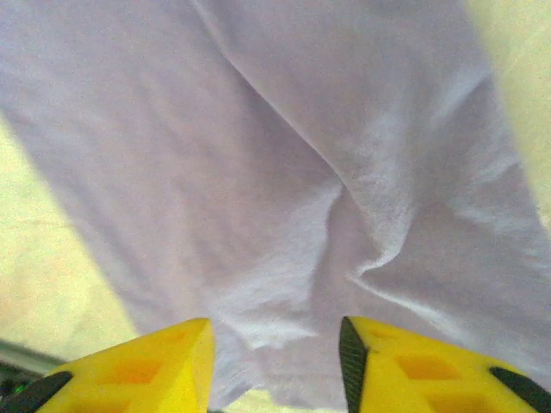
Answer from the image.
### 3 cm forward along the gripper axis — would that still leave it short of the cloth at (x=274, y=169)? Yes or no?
Yes

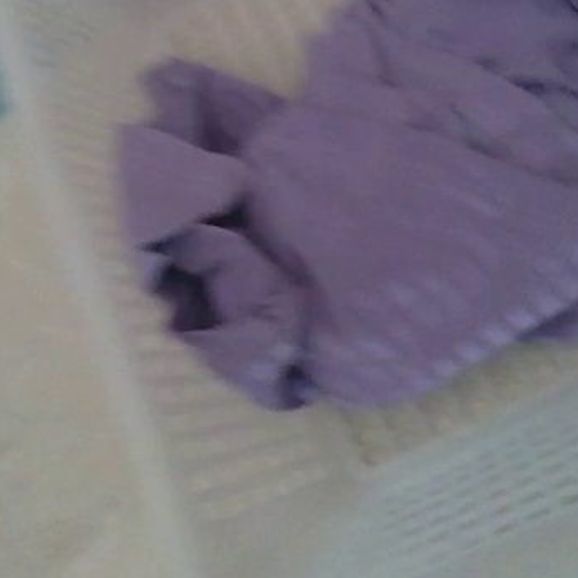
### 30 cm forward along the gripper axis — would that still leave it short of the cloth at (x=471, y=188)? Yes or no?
No

